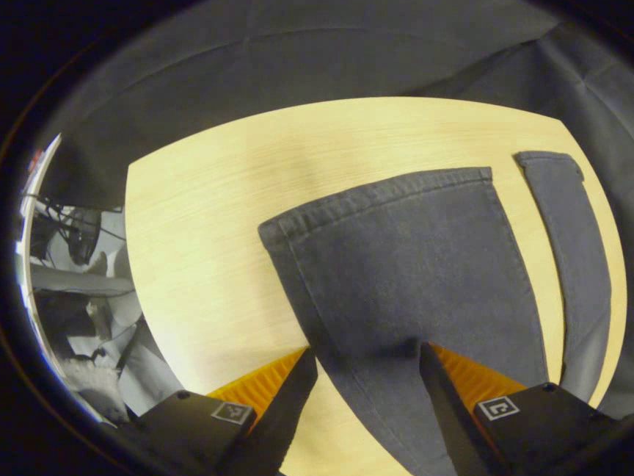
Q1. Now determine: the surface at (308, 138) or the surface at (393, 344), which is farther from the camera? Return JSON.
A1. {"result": "surface at (308, 138)"}

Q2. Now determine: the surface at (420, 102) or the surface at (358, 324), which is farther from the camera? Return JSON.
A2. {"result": "surface at (420, 102)"}

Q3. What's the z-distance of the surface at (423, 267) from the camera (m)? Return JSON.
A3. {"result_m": 0.177}

